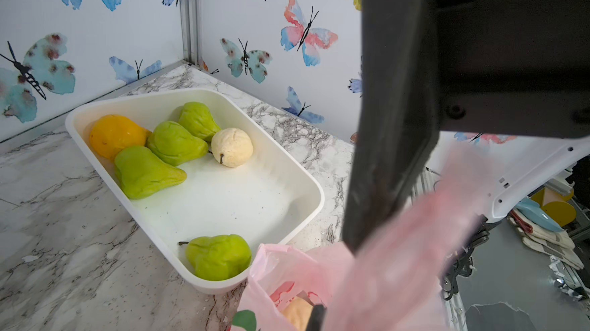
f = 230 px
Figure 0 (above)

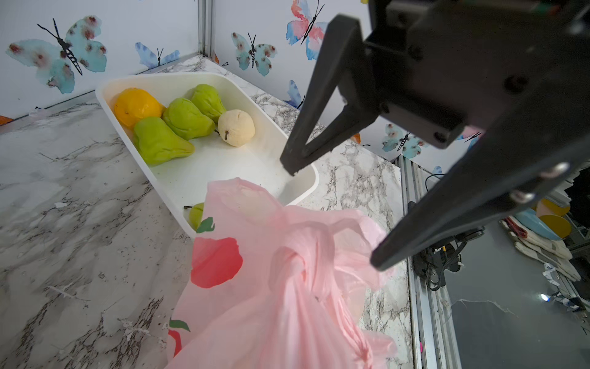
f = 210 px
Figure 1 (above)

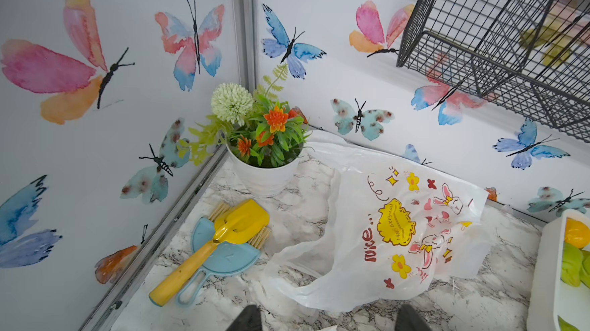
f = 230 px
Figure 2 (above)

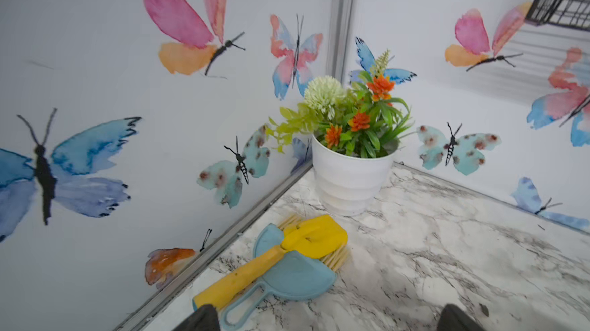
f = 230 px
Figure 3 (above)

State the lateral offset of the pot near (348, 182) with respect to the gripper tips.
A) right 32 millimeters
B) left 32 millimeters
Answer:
A
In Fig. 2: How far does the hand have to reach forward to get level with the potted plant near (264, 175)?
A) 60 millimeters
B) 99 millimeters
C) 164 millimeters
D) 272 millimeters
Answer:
D
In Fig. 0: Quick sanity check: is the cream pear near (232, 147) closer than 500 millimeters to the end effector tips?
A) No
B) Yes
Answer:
B
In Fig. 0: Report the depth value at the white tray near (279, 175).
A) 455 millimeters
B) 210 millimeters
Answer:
A
